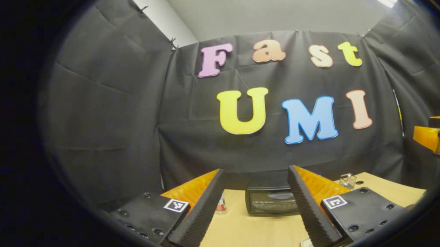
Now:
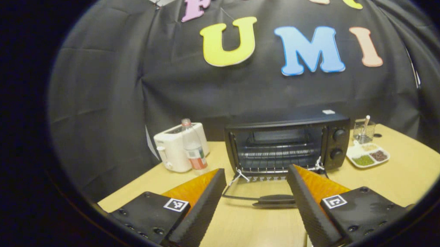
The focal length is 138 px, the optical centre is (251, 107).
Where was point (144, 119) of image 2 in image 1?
[160, 166]
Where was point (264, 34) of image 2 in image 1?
[273, 105]
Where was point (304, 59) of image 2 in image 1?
[304, 130]
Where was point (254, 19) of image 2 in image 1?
[266, 90]
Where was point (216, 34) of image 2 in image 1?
[231, 101]
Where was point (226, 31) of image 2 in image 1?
[241, 99]
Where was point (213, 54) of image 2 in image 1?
[228, 122]
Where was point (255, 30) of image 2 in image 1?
[266, 103]
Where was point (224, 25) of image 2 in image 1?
[239, 93]
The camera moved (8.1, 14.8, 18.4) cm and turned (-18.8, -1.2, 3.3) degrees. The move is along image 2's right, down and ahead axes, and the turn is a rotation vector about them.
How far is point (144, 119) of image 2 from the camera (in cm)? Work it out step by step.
Same point in image 1: (160, 166)
Lens distortion: too large to triangulate
Estimated depth ≈ 75.6 cm
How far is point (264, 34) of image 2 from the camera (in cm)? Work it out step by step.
Same point in image 1: (273, 105)
Lens distortion: too large to triangulate
Estimated depth ≈ 65.9 cm
